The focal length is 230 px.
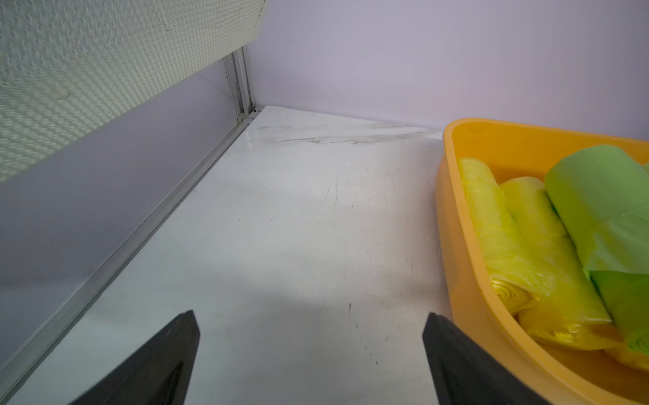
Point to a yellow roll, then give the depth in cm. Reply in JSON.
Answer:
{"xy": [491, 224], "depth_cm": 17.3}

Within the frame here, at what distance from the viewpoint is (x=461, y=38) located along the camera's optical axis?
0.33m

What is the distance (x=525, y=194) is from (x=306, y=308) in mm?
218

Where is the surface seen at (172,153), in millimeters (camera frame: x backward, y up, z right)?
(-288, 56, -186)

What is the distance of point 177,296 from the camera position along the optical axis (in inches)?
7.45

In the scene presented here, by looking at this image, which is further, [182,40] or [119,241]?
[119,241]

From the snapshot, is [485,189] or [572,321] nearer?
[572,321]

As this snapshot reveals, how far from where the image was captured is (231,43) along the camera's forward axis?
0.18 metres

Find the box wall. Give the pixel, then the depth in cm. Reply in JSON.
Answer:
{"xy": [453, 211], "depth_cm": 17.6}

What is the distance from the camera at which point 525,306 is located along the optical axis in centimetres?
15.2

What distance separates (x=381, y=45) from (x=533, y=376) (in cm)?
40.0

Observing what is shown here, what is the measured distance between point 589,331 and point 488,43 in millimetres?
352

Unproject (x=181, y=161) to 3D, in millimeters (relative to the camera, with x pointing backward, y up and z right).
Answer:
(-302, 48, -184)

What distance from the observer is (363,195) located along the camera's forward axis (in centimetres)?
27.1

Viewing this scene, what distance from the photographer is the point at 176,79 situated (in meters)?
0.15

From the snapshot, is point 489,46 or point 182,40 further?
point 489,46

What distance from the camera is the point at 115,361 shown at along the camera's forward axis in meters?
0.16

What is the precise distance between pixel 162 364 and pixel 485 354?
104 millimetres

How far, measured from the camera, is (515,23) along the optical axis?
1.009 feet

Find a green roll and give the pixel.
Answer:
[603,196]
